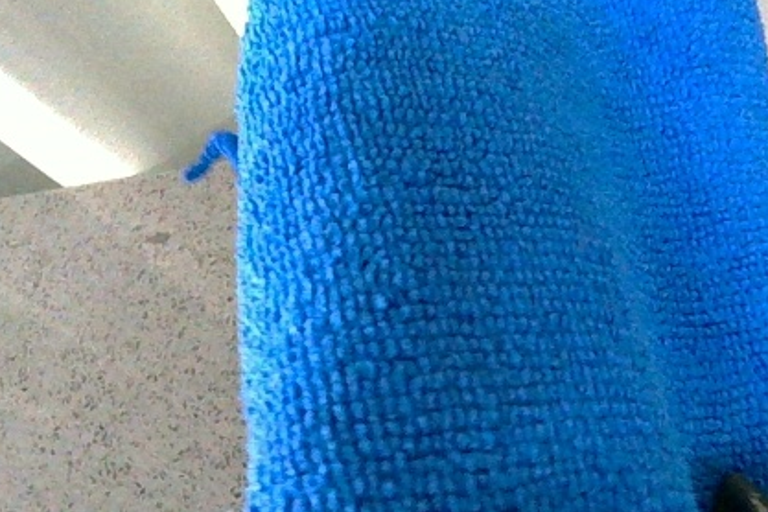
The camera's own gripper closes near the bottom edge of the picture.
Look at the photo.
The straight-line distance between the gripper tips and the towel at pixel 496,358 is 35 millimeters.
